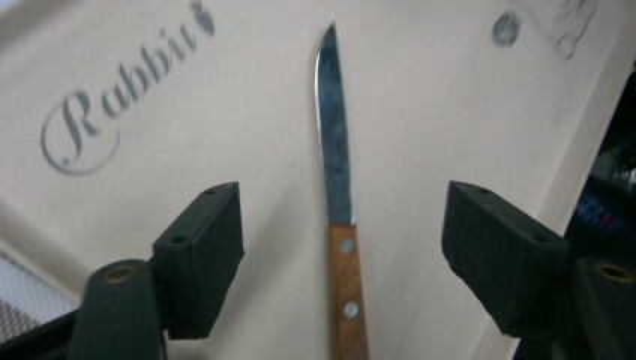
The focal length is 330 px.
**Can you see whether the wooden-handled knife or the blade is farther from the camera?**
The blade

**How wide is the blade, for grasping purposes? I need it in millimeters.**
14 millimeters

**Compute the norm of the vector from the blade at [330, 99] to the wooden-handled knife at [347, 341]. I need it in millimeters.**
116 millimeters

